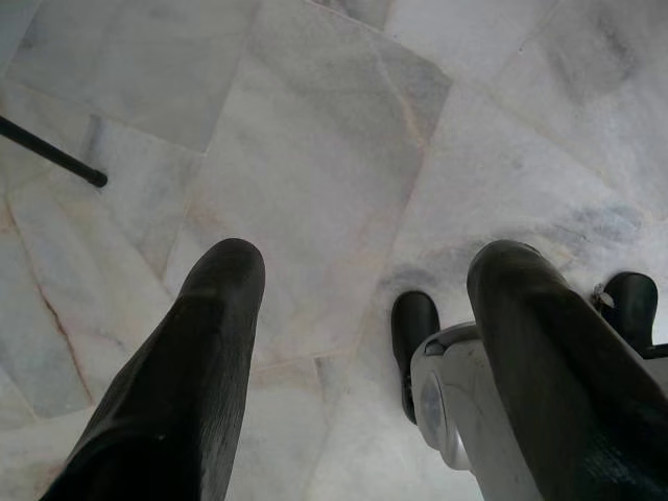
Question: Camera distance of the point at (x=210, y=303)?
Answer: 0.073 m

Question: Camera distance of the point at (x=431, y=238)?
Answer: 0.628 m

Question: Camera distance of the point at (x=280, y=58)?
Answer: 0.649 m

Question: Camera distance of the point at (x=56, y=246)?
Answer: 0.680 m

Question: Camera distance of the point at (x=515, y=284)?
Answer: 0.082 m

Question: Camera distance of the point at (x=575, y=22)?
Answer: 0.611 m

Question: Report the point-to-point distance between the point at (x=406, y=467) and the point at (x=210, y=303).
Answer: 0.661 m

